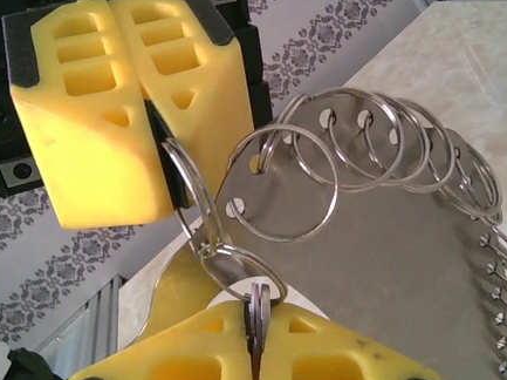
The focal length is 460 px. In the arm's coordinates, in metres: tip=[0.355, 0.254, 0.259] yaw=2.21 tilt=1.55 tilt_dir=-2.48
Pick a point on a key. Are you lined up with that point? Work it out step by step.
Key: pixel (255, 311)
Where the gripper would land, going straight down: below the image
Error right in the image ≈ 0.006 m
Error up in the image ≈ -0.006 m, ignoring height (the point only appears above the landing spot because of the viewpoint)
Image right, in the arm's axes = (cos(yaw), sin(yaw)) = (cos(2.21), sin(2.21)) = (-0.597, 0.803)
Image up, in the arm's axes = (-sin(yaw), cos(yaw)) = (-0.803, -0.597)
Move = error right * image right + error up * image up = 0.006 * (-0.597, 0.803) + (-0.006) * (-0.803, -0.597) = (0.001, 0.008) m
Goal = tip + move = (0.355, 0.254) + (0.001, 0.008) = (0.356, 0.262) m
Distance to move = sqrt(0.001^2 + 0.008^2) = 0.008 m
Lined up (within 0.02 m)? 0.008 < 0.02, so yes
